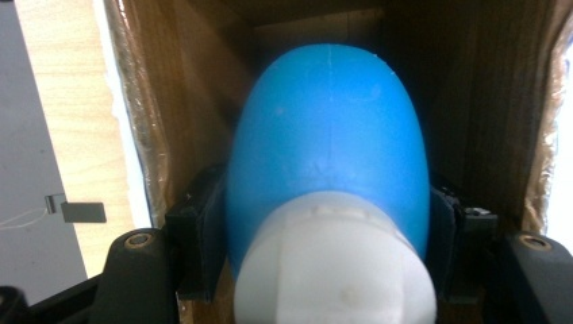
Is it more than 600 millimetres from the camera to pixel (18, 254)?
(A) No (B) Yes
B
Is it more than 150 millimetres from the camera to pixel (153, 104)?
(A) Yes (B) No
B
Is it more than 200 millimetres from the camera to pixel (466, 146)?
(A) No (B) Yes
A
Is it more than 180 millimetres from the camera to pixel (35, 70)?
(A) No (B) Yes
B
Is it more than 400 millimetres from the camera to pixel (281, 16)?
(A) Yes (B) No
B
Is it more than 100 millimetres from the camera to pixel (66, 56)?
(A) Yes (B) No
A
